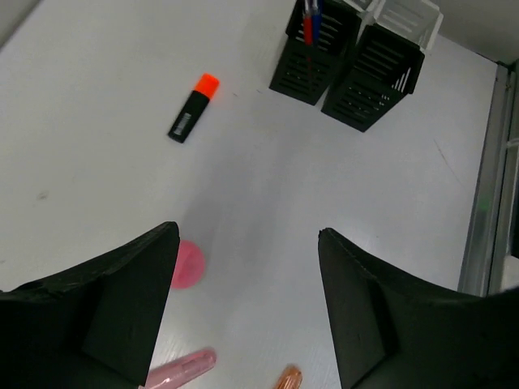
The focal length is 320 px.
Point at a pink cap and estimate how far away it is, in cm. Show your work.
Position in the image: (190, 267)
Edges: (185, 287), (194, 243)
Apparent span = sqrt((194 - 185)**2 + (287 - 243)**2) = 45 px
Real span ~ 3.8 cm
Depth = focal length * real span / apparent span = 320 * 3.8 / 45 = 27.0 cm
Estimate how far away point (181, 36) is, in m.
0.463
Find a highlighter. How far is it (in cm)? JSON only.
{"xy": [203, 93], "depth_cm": 42.9}
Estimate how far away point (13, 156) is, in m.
0.380
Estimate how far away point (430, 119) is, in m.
0.513
